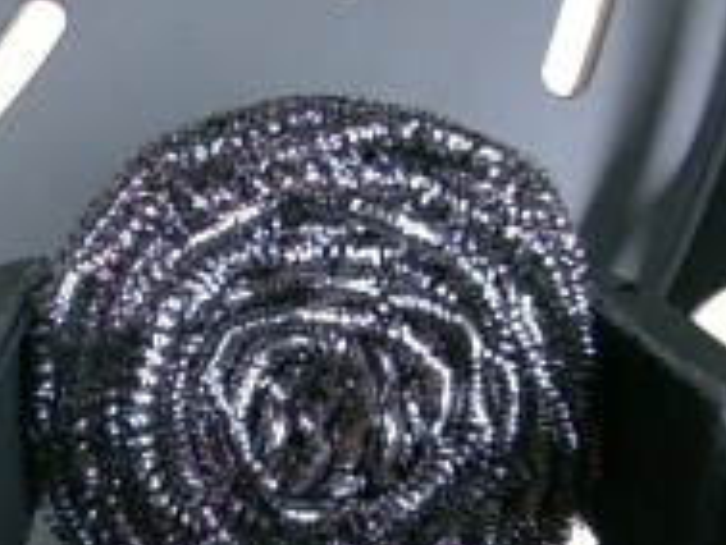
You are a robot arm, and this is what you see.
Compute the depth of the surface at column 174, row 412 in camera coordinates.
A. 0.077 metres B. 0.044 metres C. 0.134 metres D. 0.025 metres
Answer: A
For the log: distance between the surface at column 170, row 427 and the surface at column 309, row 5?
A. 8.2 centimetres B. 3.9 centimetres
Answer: A
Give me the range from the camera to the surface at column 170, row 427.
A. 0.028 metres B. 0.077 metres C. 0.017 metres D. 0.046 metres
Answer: B
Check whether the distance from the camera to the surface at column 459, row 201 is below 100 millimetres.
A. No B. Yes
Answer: B
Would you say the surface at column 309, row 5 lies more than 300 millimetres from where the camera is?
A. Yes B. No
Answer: B
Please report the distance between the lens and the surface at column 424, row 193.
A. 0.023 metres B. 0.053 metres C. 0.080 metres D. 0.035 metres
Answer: C
